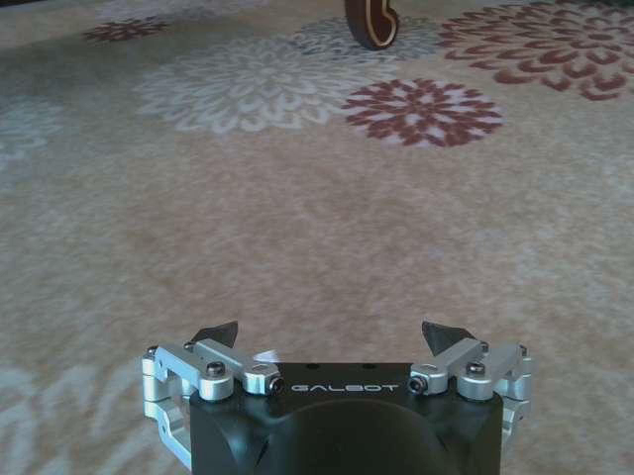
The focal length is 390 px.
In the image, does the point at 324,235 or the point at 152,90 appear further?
the point at 152,90

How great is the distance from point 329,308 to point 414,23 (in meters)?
0.848

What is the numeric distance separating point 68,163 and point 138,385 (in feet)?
1.214

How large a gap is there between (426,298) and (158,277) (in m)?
0.240

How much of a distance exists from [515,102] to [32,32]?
3.891 ft

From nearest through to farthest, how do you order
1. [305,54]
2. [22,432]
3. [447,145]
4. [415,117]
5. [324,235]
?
1. [22,432]
2. [324,235]
3. [447,145]
4. [415,117]
5. [305,54]

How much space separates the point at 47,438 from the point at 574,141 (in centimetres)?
61.6

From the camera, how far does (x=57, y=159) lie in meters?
0.522

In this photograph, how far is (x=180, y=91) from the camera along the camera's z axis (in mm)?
673

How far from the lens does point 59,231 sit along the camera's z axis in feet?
1.349

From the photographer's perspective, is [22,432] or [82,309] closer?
[22,432]

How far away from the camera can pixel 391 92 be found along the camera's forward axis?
62.4 cm

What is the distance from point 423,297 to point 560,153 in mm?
298

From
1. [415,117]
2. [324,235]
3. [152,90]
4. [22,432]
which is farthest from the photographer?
[152,90]

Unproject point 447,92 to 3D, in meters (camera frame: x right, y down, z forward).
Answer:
(0.215, -0.236, 0.613)

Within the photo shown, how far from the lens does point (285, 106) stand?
1.984 ft

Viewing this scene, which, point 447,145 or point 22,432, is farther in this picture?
point 447,145

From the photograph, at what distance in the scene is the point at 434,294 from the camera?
32.3cm

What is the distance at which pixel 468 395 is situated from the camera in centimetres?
12.1

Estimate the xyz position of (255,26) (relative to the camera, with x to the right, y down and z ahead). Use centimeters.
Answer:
(-14.1, -52.5, 94.2)

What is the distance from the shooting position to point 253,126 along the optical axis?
56.3 cm

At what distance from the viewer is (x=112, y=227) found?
41.2 cm

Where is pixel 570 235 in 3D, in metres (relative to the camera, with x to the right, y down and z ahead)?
(0.245, -0.005, 0.365)
